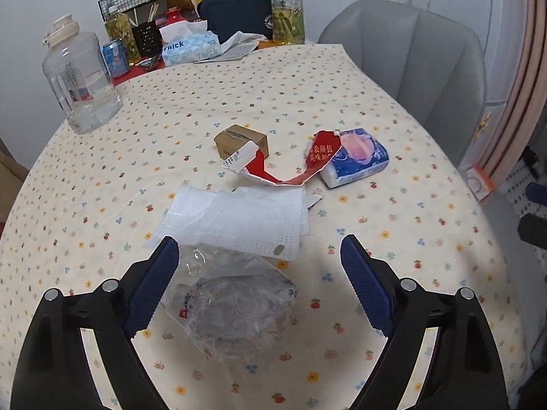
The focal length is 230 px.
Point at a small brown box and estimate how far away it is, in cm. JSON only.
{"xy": [230, 139], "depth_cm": 22.6}
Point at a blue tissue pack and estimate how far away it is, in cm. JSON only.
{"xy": [194, 48], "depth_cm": 45.9}
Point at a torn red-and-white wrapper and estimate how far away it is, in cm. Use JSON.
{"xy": [246, 162], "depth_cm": 18.6}
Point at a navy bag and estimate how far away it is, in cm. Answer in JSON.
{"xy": [234, 7], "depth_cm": 49.6}
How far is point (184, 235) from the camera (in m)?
0.13
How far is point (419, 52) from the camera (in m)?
0.42
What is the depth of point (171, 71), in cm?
45.2
